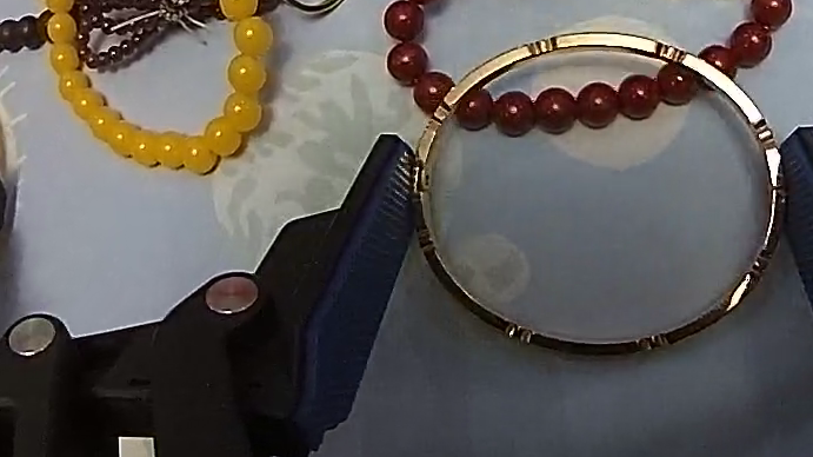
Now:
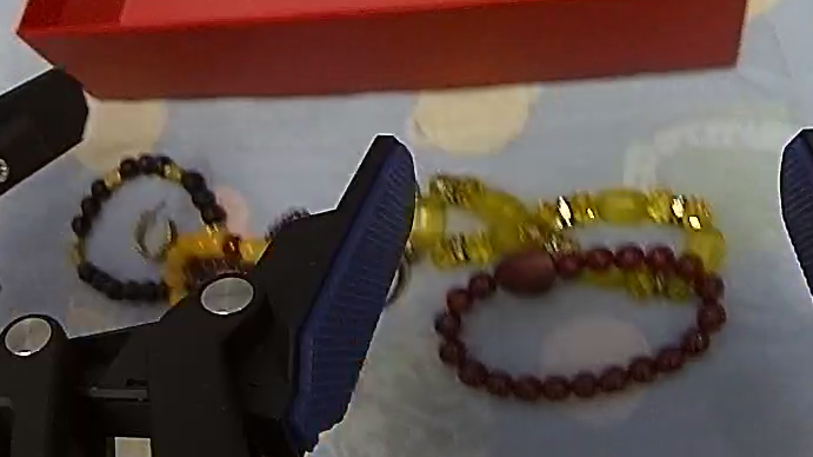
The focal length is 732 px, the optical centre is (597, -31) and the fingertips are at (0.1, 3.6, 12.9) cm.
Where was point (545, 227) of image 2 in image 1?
out of view
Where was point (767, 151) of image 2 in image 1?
out of view
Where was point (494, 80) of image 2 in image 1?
out of view
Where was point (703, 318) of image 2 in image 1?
[761, 8]
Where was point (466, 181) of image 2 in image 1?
out of view
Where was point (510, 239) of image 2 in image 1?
out of view
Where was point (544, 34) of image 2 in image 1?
out of view
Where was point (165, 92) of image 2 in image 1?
out of view
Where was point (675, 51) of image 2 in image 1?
out of view
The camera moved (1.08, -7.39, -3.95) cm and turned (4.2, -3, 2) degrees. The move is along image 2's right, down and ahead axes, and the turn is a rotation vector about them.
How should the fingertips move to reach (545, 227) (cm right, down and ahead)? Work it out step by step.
In image 1: out of view, so can't triangulate
Depth by eye ≈ 18.6 cm
Right of the camera ≈ -1.4 cm
Down from the camera ≈ 6.9 cm
Offset = (right, down, depth) - fingertips = (-1.4, 6.9, 18.6) - (0.1, 3.6, 12.9) = (-1.5, 3.3, 5.7) cm
Is that point where the fingertips would close? no
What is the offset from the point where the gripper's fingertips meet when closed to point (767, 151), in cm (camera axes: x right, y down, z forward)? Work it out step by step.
In image 1: out of view, so can't triangulate
Depth by eye ≈ 20.0 cm
Right of the camera ≈ 4.9 cm
Down from the camera ≈ 5.2 cm
Offset = (right, down, depth) - fingertips = (4.9, 5.2, 20.0) - (0.1, 3.6, 12.9) = (4.8, 1.6, 7.1) cm
Is that point where the fingertips would close? no
